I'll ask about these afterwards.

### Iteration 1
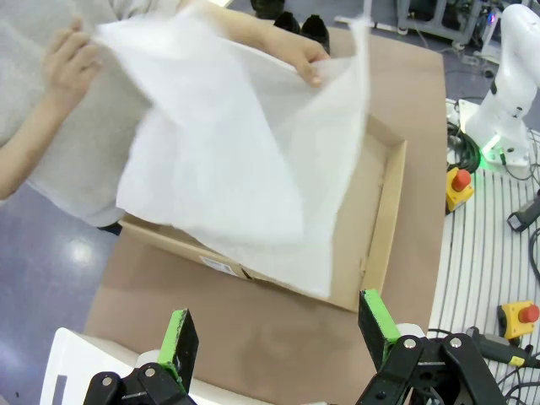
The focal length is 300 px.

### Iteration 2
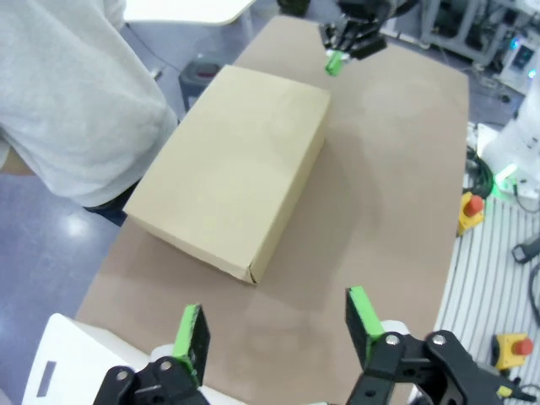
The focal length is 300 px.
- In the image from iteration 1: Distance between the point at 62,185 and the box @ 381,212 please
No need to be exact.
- 59 cm
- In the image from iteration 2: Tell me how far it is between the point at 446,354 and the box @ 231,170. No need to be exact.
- 40 cm
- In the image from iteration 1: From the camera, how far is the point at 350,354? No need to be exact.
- 44 cm
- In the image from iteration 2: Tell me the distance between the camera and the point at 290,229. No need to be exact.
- 52 cm
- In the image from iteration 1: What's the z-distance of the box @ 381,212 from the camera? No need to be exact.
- 49 cm
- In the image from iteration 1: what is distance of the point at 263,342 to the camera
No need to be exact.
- 46 cm
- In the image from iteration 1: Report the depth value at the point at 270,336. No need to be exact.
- 46 cm
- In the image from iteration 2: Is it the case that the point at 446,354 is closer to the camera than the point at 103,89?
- yes
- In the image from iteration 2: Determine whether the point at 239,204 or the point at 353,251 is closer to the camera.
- the point at 239,204
